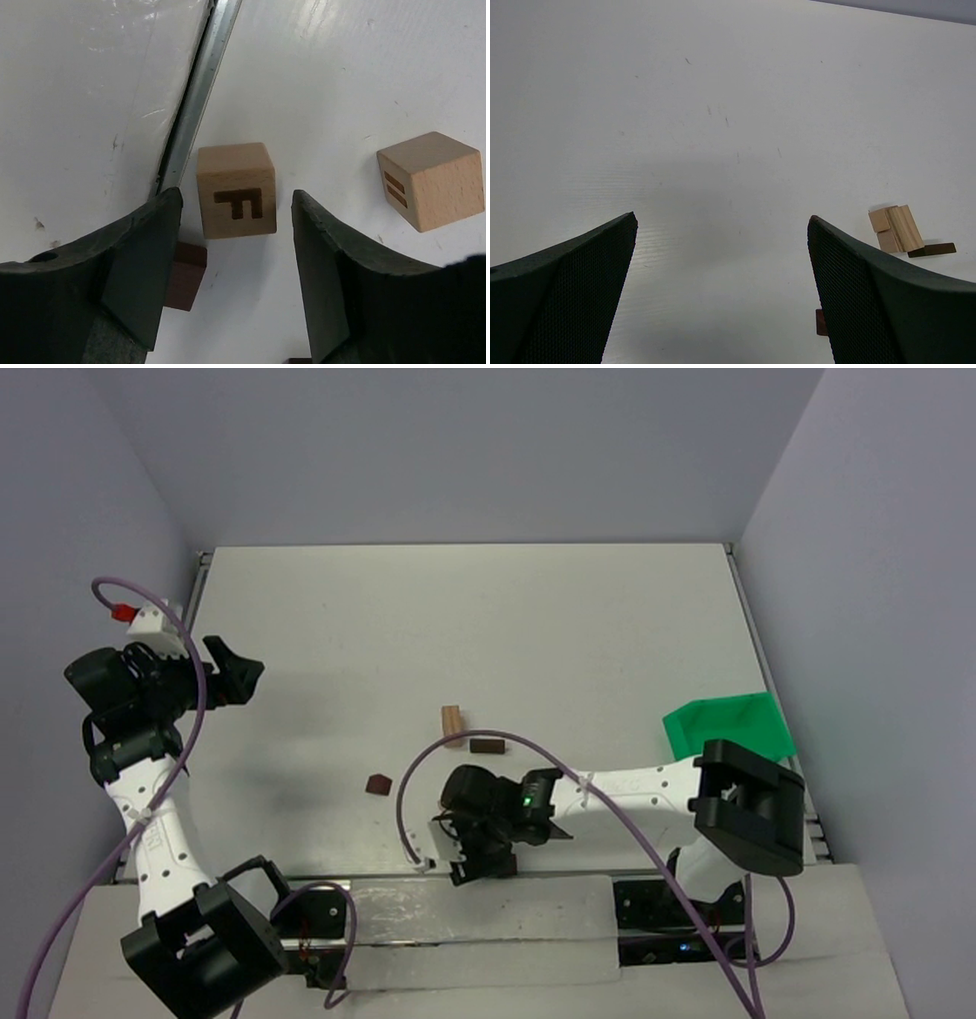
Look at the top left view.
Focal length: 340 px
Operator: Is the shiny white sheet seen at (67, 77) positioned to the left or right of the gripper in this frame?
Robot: Left, as far as I can tell.
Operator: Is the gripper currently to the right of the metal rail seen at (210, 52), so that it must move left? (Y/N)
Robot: Y
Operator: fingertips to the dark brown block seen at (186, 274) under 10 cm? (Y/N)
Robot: Y
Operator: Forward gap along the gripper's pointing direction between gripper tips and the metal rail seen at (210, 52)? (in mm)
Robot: Something like 42 mm.
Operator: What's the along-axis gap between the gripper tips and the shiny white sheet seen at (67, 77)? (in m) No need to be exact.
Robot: 0.03 m.
